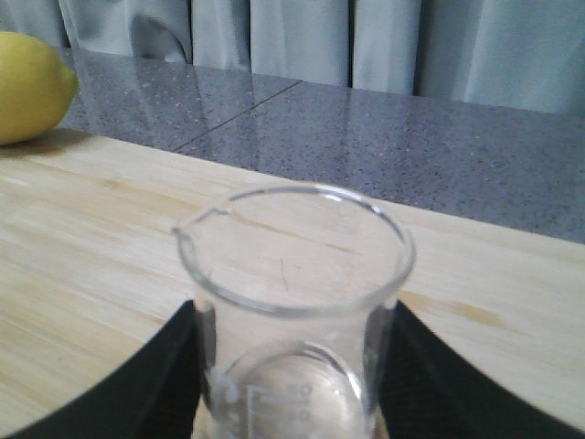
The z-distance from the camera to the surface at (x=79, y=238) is 200 millimetres.
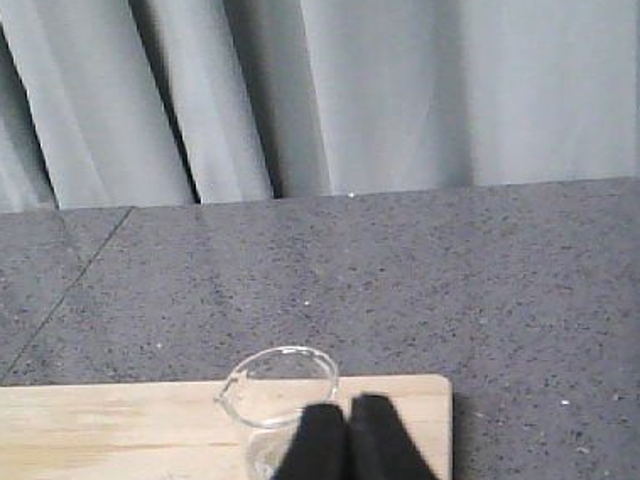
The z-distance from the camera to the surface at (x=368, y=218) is 614 millimetres.
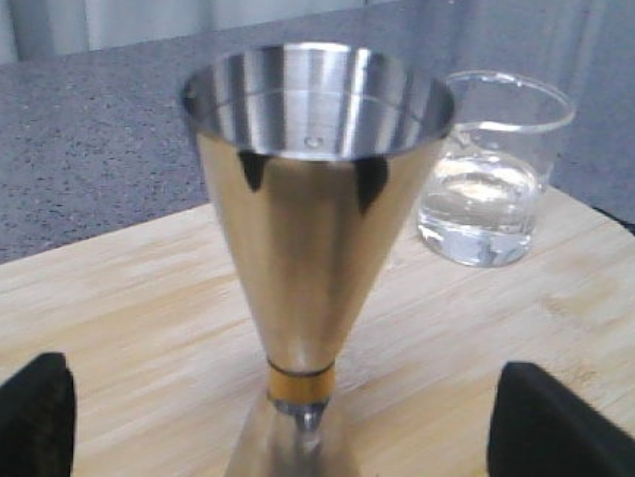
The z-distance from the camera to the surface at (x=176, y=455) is 199 millimetres.
